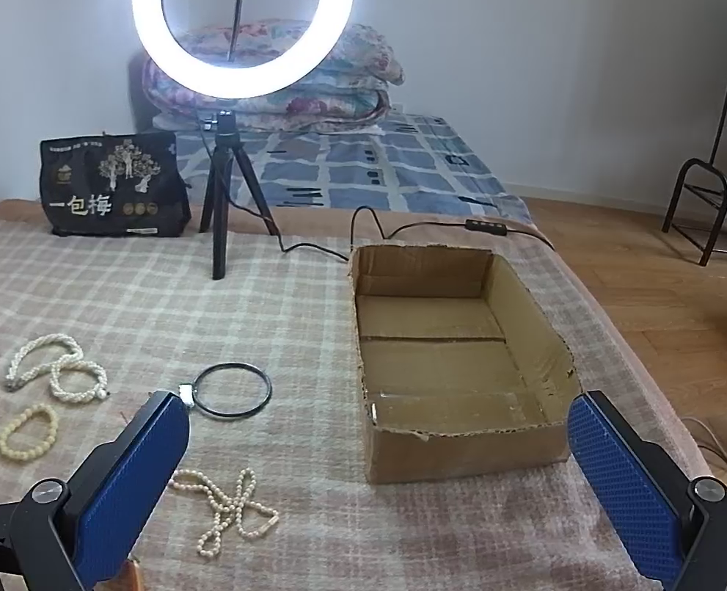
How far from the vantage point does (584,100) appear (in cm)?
160.7

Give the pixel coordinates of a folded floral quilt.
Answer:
[311, 83]

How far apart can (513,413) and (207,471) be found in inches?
9.99

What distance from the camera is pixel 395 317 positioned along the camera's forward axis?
18.82 inches

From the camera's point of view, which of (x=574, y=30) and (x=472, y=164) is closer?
(x=472, y=164)

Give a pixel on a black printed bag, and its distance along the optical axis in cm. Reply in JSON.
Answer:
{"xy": [117, 186], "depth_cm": 56.3}

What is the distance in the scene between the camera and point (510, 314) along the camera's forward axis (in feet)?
1.505

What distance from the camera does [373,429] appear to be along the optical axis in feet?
0.924

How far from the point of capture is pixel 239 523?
0.272 metres

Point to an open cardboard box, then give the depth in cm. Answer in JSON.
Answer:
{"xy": [461, 448], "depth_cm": 28.4}

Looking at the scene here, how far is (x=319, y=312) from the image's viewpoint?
0.489 m

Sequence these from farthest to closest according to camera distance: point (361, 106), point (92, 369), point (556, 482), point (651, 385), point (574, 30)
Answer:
point (574, 30), point (361, 106), point (651, 385), point (92, 369), point (556, 482)

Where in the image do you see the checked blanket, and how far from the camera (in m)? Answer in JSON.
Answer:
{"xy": [313, 583], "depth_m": 0.242}

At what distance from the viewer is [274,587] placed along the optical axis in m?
0.237

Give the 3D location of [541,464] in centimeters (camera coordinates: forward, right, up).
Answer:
(31.9, 13.8, -13.5)

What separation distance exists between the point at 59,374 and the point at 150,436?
37.0 centimetres

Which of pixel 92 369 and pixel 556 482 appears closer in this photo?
pixel 556 482

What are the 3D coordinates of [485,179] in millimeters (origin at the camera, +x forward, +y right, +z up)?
(1016, 287, 272)

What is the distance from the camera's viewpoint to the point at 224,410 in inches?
14.11

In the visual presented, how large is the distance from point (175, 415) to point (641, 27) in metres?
2.120

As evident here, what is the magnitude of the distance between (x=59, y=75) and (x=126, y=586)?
3.218 ft
